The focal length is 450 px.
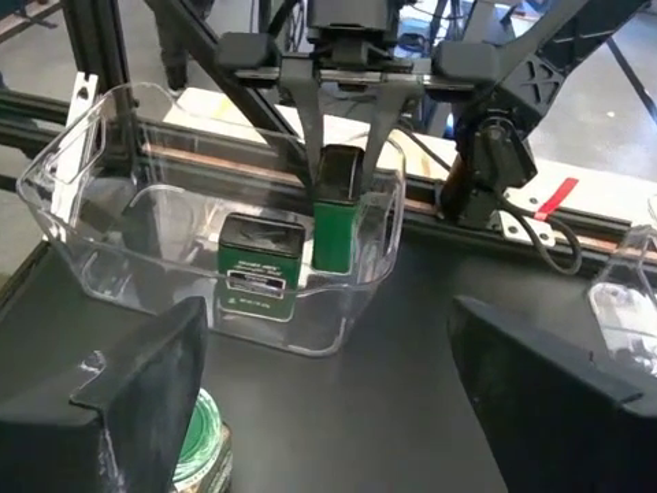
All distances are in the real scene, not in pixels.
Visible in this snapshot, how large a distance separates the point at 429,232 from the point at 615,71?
3295 millimetres

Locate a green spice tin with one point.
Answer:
(334, 218)

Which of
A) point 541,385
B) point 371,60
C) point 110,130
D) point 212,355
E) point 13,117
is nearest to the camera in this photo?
point 541,385

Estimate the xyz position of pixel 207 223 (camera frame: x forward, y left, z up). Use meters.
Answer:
(0.421, 0.117, 0.022)

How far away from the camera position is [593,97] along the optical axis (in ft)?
8.833

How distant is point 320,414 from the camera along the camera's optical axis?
1.031 feet

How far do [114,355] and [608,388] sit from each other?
0.076 metres

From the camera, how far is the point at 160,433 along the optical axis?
0.249 ft

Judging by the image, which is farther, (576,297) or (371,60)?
(576,297)

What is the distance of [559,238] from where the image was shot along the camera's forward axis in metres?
0.450

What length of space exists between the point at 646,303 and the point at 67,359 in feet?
1.515

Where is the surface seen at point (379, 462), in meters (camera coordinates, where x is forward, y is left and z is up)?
(0.299, -0.034, -0.143)

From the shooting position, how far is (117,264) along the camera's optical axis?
30.0 cm

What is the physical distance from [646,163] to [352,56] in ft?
8.231

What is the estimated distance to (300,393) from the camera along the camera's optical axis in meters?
0.322

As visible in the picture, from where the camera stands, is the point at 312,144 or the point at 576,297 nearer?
the point at 312,144

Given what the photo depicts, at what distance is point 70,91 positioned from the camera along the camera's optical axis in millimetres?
1947

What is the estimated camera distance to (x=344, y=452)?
0.983 ft
